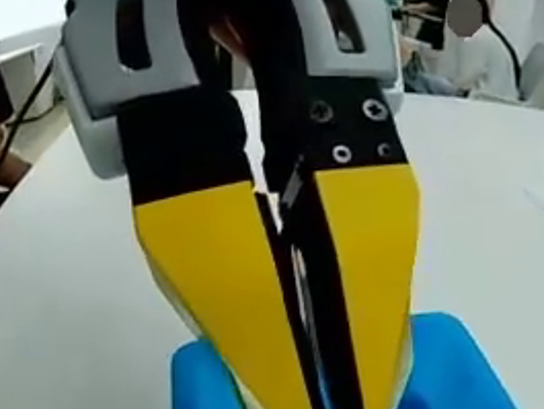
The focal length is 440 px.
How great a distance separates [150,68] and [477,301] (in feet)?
0.845

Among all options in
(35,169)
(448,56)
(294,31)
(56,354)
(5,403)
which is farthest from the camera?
(448,56)

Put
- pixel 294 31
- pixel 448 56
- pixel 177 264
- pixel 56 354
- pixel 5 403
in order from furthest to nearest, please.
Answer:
pixel 448 56 → pixel 56 354 → pixel 5 403 → pixel 294 31 → pixel 177 264

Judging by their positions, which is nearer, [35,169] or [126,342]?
[126,342]

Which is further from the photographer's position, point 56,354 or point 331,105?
point 56,354

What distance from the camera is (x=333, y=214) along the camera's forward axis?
0.251 ft

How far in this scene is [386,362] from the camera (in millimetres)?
70

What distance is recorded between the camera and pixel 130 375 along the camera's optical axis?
0.214m

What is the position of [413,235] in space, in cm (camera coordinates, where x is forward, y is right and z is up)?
(7.7, 2.6, -0.5)

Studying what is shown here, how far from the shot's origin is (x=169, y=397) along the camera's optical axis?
0.657 feet

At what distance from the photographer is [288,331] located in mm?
69

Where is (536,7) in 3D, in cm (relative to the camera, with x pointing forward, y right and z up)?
(322.9, 228.4, 200.1)

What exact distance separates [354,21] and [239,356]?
0.079m

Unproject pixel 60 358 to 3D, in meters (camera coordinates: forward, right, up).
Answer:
(0.224, -0.128, -0.081)

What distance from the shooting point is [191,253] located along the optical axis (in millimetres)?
70

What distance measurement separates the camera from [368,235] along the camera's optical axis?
0.076 m

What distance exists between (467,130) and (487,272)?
0.400 meters

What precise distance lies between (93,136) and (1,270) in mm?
303

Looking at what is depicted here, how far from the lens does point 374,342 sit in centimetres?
7.1

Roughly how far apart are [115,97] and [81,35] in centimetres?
2.1

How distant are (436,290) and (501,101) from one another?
203.5 cm

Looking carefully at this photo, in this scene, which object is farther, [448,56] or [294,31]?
[448,56]

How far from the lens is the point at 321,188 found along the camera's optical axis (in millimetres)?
78
